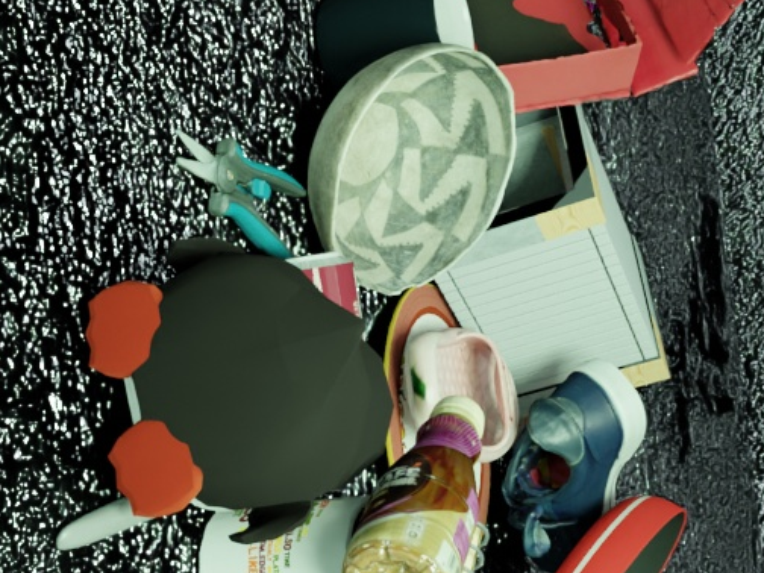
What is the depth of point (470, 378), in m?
1.038
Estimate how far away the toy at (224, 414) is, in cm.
73.9
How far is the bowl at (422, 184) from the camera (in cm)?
96.8
